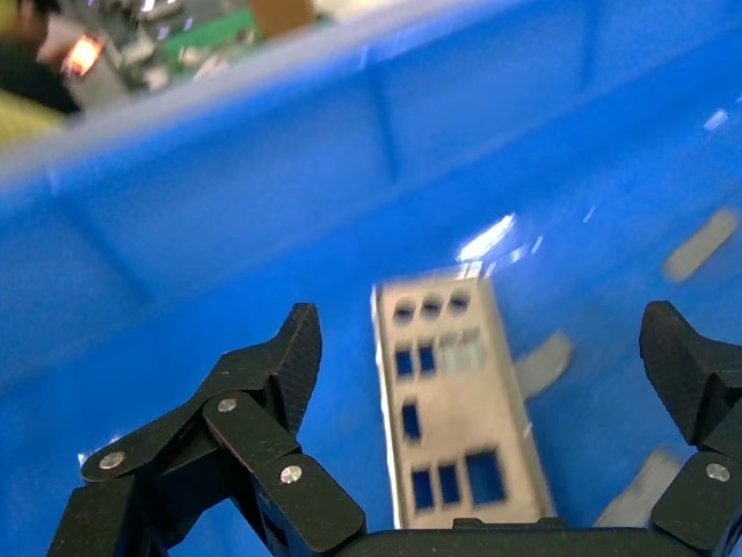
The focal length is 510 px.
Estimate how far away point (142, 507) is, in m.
0.087
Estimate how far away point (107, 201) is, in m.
0.178
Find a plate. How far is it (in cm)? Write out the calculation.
Pixel: (452, 407)
Edge pixels: (383, 409), (522, 394)
Size in pixels = √((522 − 383)² + (409 − 394)²) = 140 px
True size ≈ 4.9 cm
Depth = focal length × true size / size in pixels = 510 × 4.9 / 140 = 17.9 cm
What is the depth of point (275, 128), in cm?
19.5
